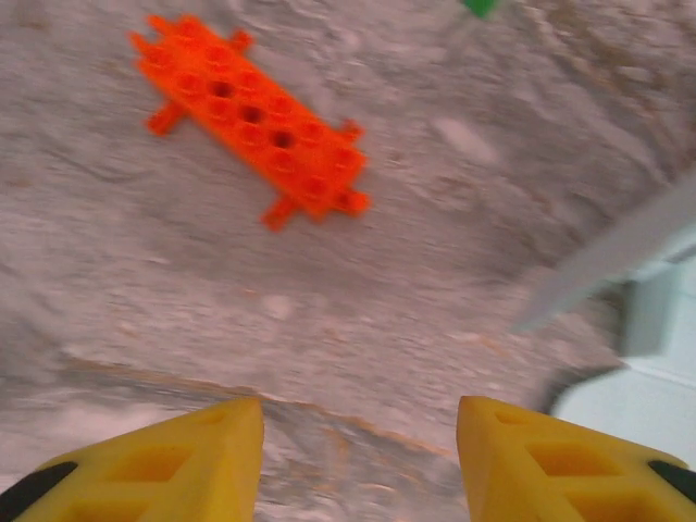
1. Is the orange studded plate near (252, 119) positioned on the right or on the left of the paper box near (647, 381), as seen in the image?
left
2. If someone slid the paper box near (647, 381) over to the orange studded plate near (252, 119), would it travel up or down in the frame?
up
